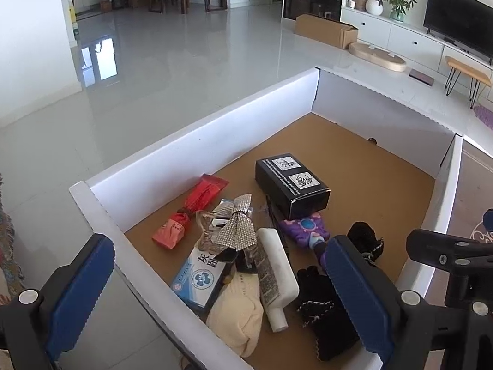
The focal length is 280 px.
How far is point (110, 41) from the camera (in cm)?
282.3
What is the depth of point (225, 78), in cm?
194.8
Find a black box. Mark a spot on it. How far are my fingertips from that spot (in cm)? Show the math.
Where the fingertips would meet: pixel (215, 233), depth ≈ 13.1 cm
Black box: pixel (291, 184), depth ≈ 34.9 cm
Forward = object depth − fingertip depth = 34.9 − 13.1 = 21.8 cm
Right of the fingertips ≈ 9.5 cm
Down from the fingertips ≈ -0.4 cm
Distance = √(forward² + right² + down²) = √(21.8² + 9.5² + (-0.4)²) = 23.8 cm
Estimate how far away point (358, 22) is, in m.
2.518
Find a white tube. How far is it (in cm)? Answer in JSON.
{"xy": [275, 274], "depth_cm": 26.0}
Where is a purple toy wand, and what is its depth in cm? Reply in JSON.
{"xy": [305, 230], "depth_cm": 32.5}
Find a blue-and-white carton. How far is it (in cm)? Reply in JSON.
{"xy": [201, 276], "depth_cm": 27.5}
